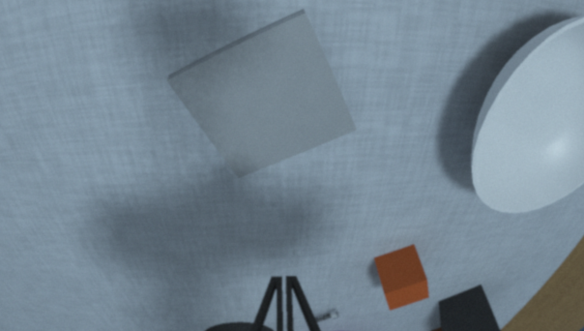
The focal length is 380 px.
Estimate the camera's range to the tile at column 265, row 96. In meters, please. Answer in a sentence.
The distance between the lens and the tile at column 265, row 96 is 0.206 m.
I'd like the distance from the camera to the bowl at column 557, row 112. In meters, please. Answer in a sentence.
From the look of it, the bowl at column 557, row 112 is 0.242 m from the camera.
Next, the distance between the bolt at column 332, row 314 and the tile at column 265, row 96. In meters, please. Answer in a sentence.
The distance from the bolt at column 332, row 314 to the tile at column 265, row 96 is 0.280 m.
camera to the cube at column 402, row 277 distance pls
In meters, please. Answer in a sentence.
From the look of it, the cube at column 402, row 277 is 0.313 m from the camera.
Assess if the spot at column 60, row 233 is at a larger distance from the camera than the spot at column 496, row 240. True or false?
False.
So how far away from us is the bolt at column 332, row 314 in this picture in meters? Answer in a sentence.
The z-distance from the camera to the bolt at column 332, row 314 is 0.392 m.
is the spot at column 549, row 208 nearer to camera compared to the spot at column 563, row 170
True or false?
False.
